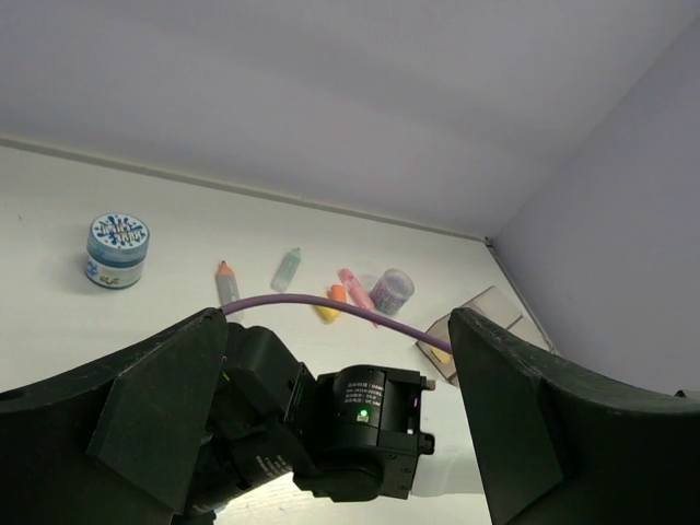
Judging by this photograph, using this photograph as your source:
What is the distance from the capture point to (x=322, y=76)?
0.681 metres

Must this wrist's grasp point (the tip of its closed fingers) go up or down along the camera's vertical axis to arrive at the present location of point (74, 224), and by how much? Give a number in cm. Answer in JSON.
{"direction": "up", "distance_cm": 7.4}

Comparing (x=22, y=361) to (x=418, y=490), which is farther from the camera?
(x=22, y=361)

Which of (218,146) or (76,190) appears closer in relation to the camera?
(76,190)

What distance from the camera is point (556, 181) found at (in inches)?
38.73

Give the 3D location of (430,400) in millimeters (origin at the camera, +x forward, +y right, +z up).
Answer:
(283, 51, -88)

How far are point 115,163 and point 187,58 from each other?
206 millimetres

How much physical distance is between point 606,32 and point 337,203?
0.578 metres

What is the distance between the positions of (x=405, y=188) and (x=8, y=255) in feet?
2.240

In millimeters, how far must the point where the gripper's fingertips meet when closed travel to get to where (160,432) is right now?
67

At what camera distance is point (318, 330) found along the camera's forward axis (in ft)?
2.057

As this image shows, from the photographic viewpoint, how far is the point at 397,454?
251mm

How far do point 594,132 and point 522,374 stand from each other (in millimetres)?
1012

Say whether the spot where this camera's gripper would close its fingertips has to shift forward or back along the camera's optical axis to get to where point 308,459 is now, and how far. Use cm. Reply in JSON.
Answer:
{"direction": "forward", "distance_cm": 11.6}

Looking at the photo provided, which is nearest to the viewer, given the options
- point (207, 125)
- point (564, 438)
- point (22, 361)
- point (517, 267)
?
point (564, 438)

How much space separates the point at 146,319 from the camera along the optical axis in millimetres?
513

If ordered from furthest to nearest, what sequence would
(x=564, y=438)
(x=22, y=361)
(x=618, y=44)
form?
(x=618, y=44), (x=22, y=361), (x=564, y=438)

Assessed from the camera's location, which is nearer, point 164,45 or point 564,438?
point 564,438

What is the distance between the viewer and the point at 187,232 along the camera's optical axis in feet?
2.091

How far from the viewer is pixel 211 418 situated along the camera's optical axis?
0.264m

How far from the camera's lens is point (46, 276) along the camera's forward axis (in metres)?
0.492

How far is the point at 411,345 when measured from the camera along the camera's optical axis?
2.290 feet

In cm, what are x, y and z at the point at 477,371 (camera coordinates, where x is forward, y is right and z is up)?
(11.6, 3.4, -2.8)

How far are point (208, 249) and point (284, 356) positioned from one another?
0.395 metres

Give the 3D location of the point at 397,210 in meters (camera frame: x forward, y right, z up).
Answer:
(0.959, 0.099, 0.130)

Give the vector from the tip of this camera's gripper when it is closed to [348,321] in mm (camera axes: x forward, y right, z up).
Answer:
(519, -2, -65)

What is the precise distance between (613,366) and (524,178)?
1.459 ft
